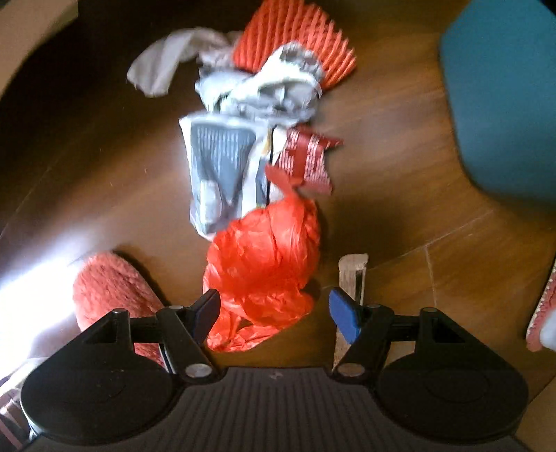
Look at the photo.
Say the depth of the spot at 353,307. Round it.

10 centimeters

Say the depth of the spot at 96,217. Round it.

27 centimeters

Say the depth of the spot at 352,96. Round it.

22 centimeters

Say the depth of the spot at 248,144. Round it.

20 centimeters

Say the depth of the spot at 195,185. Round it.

21 centimeters

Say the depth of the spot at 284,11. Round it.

16 centimeters

